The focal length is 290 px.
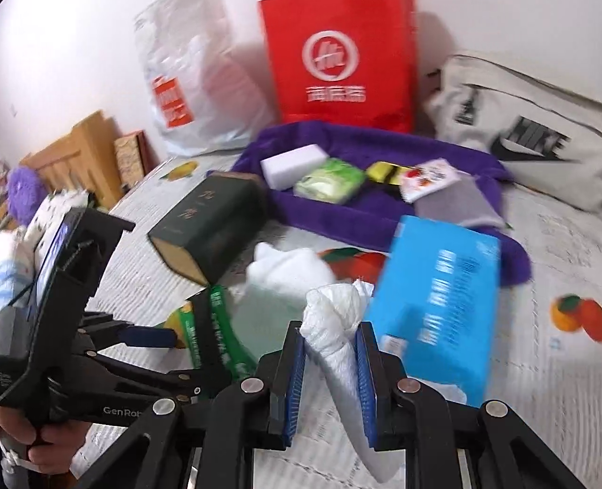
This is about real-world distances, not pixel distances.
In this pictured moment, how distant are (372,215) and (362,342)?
0.626 ft

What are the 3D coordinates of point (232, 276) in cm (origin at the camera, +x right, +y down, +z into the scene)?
(-7.2, 3.4, 29.8)

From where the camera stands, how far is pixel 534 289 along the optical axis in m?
0.212

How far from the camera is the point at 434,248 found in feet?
0.660

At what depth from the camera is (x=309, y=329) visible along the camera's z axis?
0.109 meters

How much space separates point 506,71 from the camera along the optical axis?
279 mm

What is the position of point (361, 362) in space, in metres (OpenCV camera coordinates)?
(0.021, 0.041, 0.094)

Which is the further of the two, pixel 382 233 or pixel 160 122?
pixel 160 122

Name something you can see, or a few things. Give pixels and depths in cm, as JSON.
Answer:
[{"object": "white crumpled cloth", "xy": [341, 336], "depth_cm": 10.8}, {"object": "green packet", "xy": [332, 179], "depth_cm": 33.7}, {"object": "Nike bag", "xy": [531, 133], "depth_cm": 27.9}, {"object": "white plastic bag", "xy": [193, 73], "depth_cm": 38.8}, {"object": "red paper bag", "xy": [339, 53], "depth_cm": 36.4}, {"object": "white sponge", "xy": [293, 162], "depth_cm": 36.9}]

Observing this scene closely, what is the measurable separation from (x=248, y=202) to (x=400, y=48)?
29.8 centimetres

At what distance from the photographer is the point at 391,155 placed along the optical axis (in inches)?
16.29

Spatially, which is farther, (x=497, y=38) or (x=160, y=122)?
(x=160, y=122)

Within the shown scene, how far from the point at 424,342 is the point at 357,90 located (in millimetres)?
384

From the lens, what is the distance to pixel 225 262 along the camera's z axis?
298 mm

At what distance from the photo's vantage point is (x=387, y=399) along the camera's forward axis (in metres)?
0.067

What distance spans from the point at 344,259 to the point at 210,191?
6.43 inches

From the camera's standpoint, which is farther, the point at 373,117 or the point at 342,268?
the point at 373,117

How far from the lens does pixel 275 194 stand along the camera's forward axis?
325 millimetres
